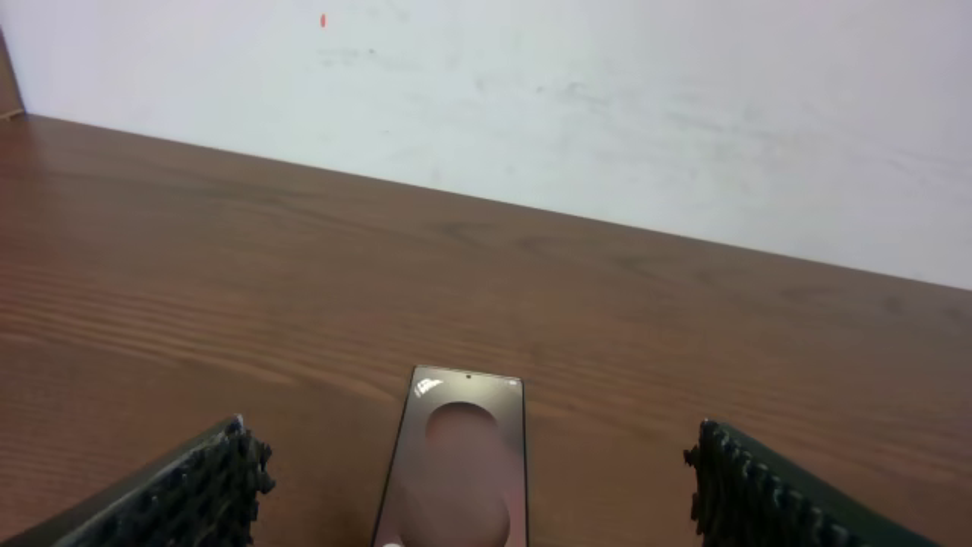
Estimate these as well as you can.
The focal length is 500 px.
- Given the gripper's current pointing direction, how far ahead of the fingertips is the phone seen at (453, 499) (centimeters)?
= 11.5
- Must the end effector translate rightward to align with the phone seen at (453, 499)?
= no
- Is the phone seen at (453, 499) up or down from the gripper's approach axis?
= down
